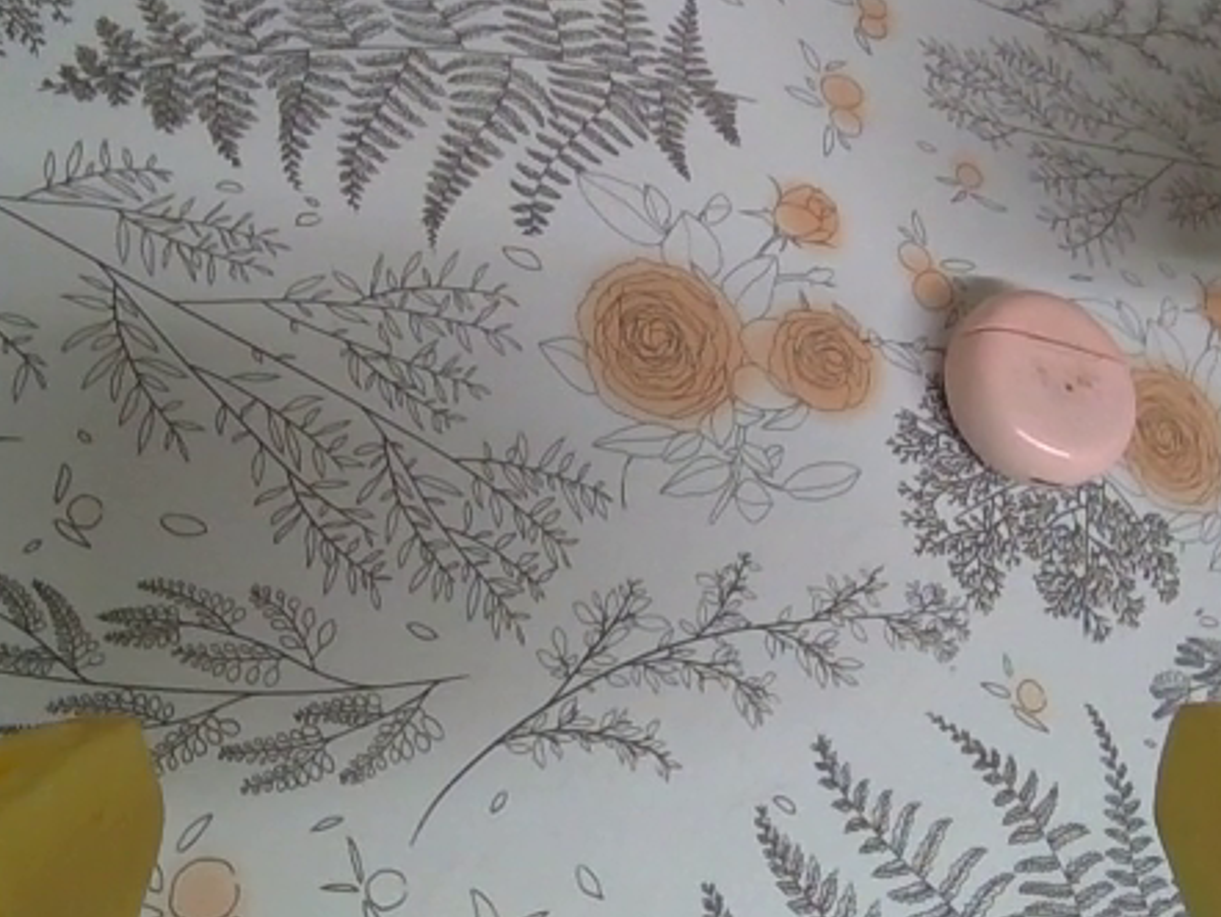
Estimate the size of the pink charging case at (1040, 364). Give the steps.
True span ≈ 4.6 cm
Edge pixels: (1040, 294), (1040, 479)
Apparent span = 479 − 294 = 185 px
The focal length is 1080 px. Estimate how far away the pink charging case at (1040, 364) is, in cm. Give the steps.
Distance from the camera = focal length × true span / apparent span = 1080 × 4.6 / 185 = 26.9 cm
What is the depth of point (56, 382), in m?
0.20
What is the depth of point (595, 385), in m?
0.23
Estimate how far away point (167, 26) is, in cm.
23.2
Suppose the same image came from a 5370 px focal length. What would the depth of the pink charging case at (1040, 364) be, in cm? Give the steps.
Distance from the camera = focal length × true span / apparent span = 5370 × 4.6 / 185 = 133.5 cm
